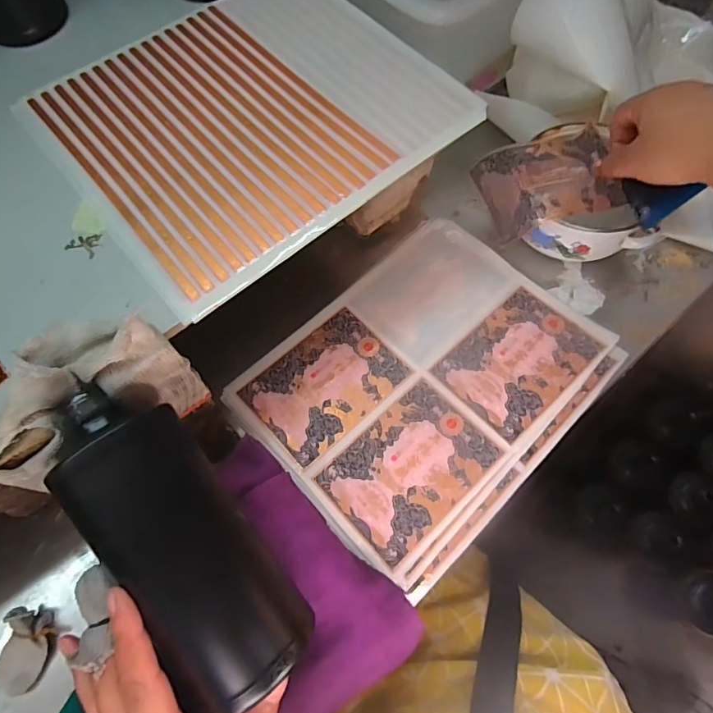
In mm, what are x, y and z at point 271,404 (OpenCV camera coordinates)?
(-78, 44, 411)

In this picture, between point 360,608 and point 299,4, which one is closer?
point 360,608

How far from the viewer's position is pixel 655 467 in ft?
2.29

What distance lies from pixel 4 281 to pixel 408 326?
0.50 meters

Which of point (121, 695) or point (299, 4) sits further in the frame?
point (299, 4)

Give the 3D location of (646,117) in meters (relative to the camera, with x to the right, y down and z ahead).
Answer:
(0.229, -0.189, 0.370)

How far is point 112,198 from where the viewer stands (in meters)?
0.34

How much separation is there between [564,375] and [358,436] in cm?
19.5

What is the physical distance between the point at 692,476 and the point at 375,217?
25.25 inches

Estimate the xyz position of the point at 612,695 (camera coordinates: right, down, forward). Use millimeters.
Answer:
(209, 277, 382)

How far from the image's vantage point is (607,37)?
436 millimetres

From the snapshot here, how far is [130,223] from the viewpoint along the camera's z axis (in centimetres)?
33.3

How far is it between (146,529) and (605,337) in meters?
0.41

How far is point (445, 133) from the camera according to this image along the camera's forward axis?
1.226 ft

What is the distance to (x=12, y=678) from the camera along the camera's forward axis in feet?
1.04

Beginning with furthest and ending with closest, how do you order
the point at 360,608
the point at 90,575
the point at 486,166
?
the point at 486,166 → the point at 360,608 → the point at 90,575

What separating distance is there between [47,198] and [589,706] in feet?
2.44

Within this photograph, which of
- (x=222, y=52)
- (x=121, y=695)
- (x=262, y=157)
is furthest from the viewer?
(x=222, y=52)

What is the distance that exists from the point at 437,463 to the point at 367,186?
0.764 feet

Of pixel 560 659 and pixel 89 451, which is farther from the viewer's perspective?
pixel 560 659

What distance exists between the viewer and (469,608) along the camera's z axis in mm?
422

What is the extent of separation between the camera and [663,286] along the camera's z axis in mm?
458

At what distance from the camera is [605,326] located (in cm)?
44.1
